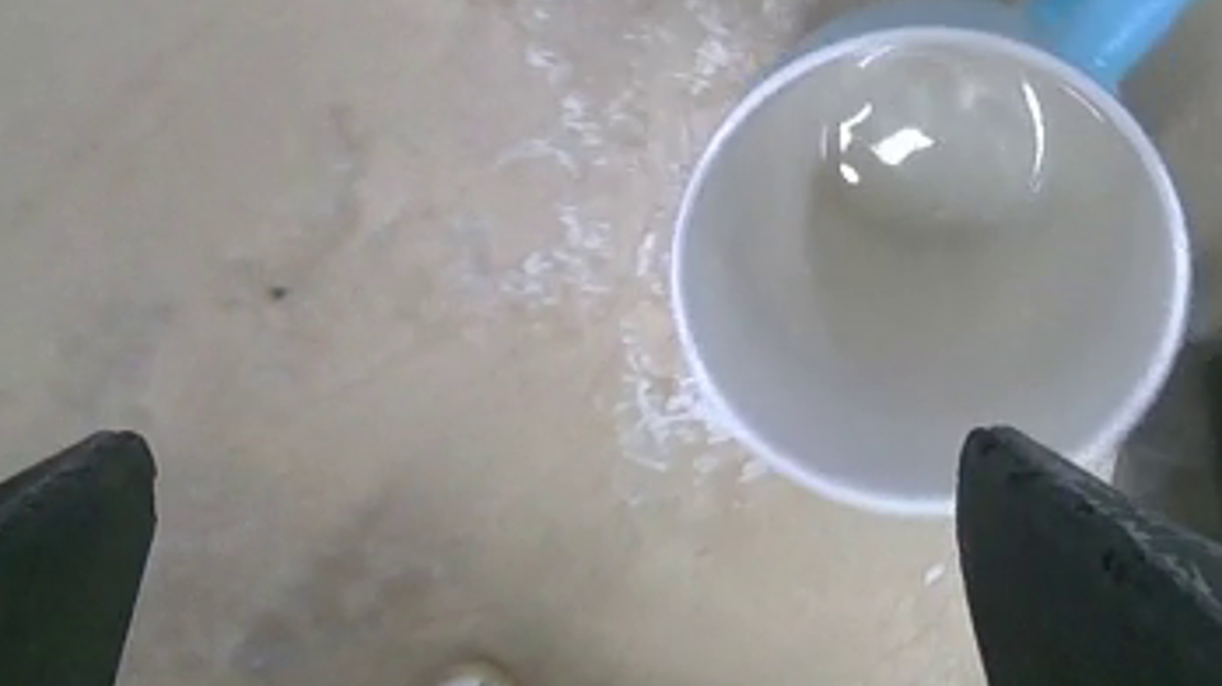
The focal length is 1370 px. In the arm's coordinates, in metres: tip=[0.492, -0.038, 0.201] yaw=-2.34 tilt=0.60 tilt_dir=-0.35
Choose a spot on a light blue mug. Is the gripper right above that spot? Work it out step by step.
Light blue mug: pixel (933, 246)
Going straight down, the gripper lands at: (713, 237)
Offset right in the picture ~ 0.033 m
Offset up in the picture ~ -0.029 m
Picture right, in the arm's axes = (cos(yaw), sin(yaw)) = (cos(-2.34), sin(-2.34)) = (-0.696, -0.718)
Picture up, in the arm's axes = (-sin(yaw), cos(yaw)) = (0.718, -0.696)
Move = offset right * picture right + offset up * picture up = 0.033 * (-0.696, -0.718) + (-0.029) * (0.718, -0.696) = (-0.044, -0.004) m
Goal = tip + move = (0.492, -0.038) + (-0.044, -0.004) = (0.448, -0.042) m
Distance to move = sqrt((-0.044)**2 + (-0.004)**2) = 0.044 m
Lined up (within 0.02 m)? 0.044 >= 0.02, so no
